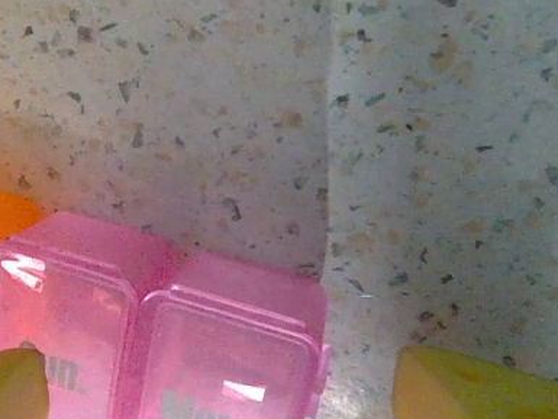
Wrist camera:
Compute the up-down displacement of the pill box at column 78, row 341 from the gripper's pointing axis in the gripper's frame. Tell me briefly. 0.7 cm up in the tool frame.
Give the horizontal offset in the image from the fingertips to the pill box at column 78, row 341. Tell me briefly. From here, 2.2 cm left.
